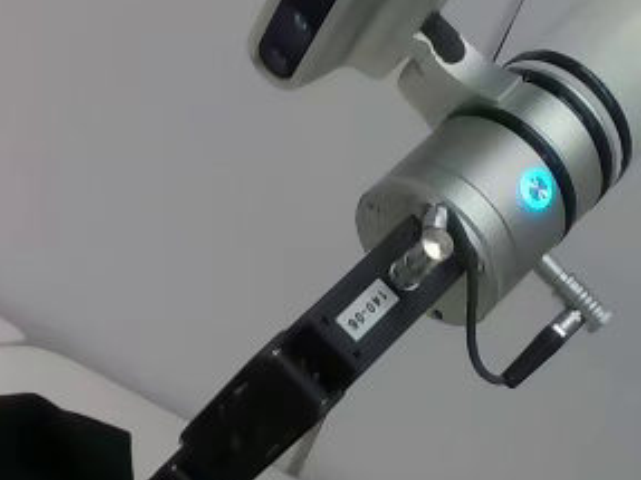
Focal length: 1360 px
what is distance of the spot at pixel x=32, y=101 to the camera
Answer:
Around 92.8 centimetres.
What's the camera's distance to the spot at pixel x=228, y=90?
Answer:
The camera is 89.0 centimetres from the spot at pixel x=228, y=90.
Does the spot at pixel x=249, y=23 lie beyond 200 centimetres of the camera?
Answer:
No.
